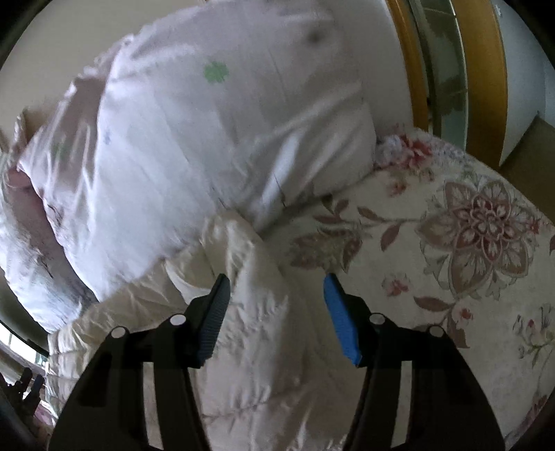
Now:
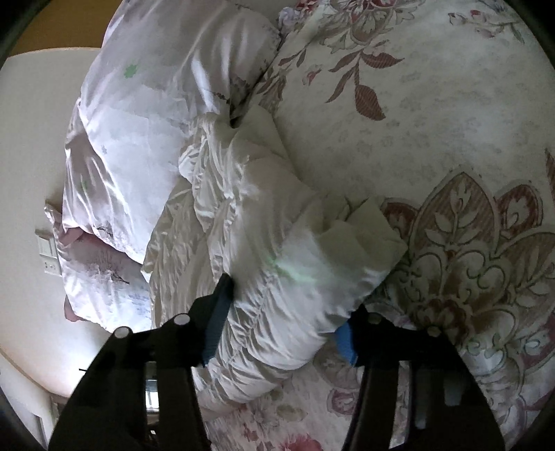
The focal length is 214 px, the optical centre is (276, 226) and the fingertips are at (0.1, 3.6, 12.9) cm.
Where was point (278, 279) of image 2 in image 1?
out of view
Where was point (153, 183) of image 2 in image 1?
[140, 235]
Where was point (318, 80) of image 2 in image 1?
[400, 303]
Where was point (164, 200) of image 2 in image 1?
[143, 260]
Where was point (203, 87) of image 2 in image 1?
[275, 175]
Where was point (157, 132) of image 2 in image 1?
[186, 187]
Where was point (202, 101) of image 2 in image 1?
[261, 191]
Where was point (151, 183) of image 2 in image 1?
[138, 233]
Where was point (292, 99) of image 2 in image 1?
[359, 290]
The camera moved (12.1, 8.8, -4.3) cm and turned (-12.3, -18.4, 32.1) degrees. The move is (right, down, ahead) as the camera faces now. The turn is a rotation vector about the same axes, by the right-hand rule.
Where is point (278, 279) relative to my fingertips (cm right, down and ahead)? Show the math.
Match in image 1: out of view, so can't triangulate
Depth by eye: about 9.2 cm
Right of the camera = (x - centre x) * depth / focal length = (278 - 276) * 9.2 / 214 = 0.1 cm
Down from the camera = (y - centre y) * depth / focal length = (279 - 226) * 9.2 / 214 = 2.3 cm
Offset = (right, down, depth) - fingertips = (0.1, 2.3, 9.2) - (0.1, 3.6, 12.9) = (0.0, -1.3, -3.7) cm
Between the fingers? no
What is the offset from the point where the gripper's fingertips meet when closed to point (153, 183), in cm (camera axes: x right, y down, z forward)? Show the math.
Match in image 1: (140, 235)
Lens distortion: too large to triangulate
Depth by eye: about 28.1 cm
Right of the camera: about -18.8 cm
Down from the camera: about -6.6 cm
Offset = (right, down, depth) - fingertips = (-18.8, -6.6, 28.1) - (0.1, 3.6, 12.9) = (-18.9, -10.2, 15.2) cm
Between the fingers? no
